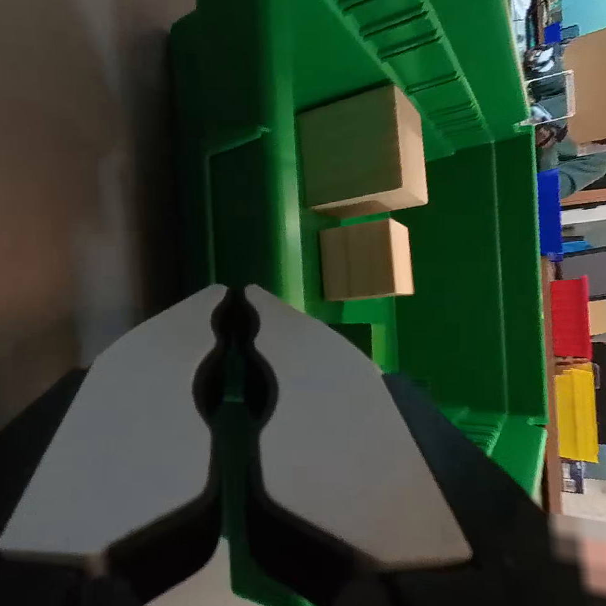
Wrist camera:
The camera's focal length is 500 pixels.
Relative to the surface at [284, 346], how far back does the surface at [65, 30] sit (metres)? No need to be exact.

about 0.04 meters

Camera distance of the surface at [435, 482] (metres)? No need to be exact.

about 0.08 meters

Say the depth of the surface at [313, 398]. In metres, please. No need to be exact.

about 0.09 meters

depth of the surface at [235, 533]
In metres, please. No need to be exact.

about 0.15 meters

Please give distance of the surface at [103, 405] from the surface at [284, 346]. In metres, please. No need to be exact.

about 0.04 meters

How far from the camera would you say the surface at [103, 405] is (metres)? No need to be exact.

about 0.08 meters

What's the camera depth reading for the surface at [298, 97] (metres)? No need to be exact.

about 0.25 meters

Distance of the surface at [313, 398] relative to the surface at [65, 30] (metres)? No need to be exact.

about 0.13 meters

